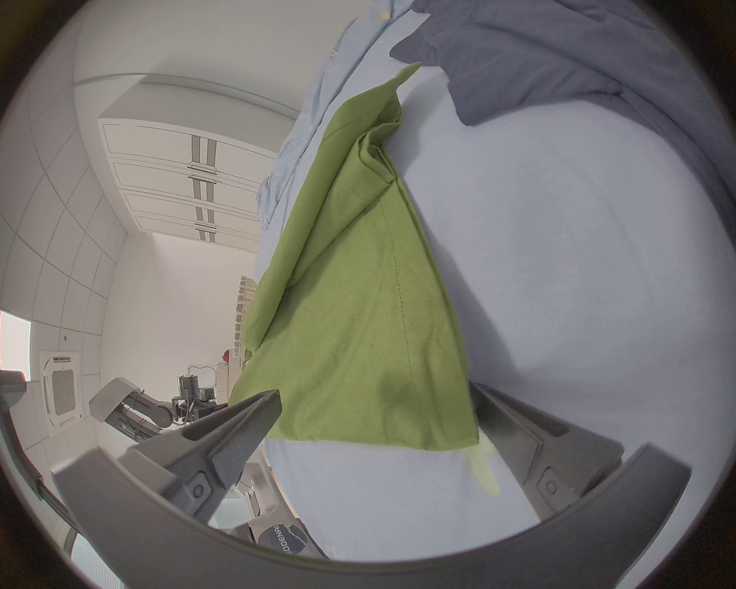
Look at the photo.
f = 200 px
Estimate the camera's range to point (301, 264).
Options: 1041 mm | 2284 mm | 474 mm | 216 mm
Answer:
216 mm
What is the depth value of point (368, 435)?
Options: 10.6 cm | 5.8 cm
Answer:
10.6 cm
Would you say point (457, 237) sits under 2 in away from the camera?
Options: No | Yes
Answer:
No
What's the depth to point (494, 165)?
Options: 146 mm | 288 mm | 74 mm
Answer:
74 mm
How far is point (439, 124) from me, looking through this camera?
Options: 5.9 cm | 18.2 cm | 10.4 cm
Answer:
10.4 cm
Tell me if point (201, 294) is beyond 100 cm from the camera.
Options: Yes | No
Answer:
Yes
